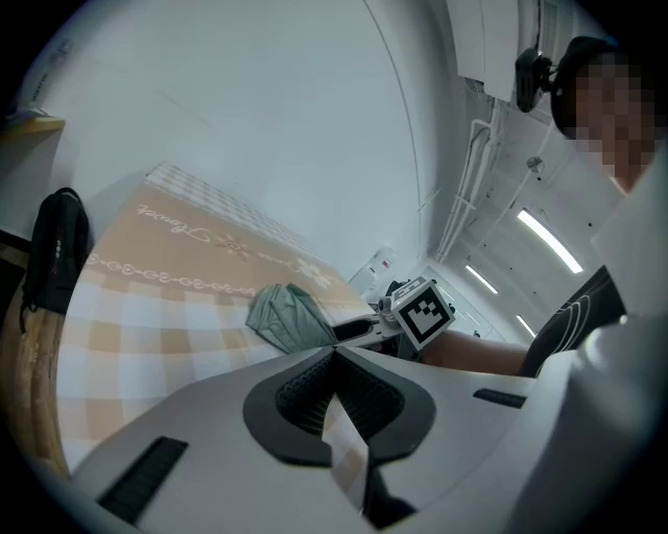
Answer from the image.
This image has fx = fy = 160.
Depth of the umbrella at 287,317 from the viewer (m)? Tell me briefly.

Looking through the camera, the umbrella at 287,317 is about 0.214m away.

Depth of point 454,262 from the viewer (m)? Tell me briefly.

Looking through the camera, point 454,262 is about 4.174m away.

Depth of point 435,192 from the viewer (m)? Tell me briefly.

Looking through the camera, point 435,192 is about 2.203m away.

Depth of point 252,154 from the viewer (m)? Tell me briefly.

Looking through the camera, point 252,154 is about 0.645m away.

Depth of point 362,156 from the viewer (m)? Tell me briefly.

Looking through the camera, point 362,156 is about 1.046m away.

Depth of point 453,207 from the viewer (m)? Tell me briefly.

Looking through the camera, point 453,207 is about 2.255m away.

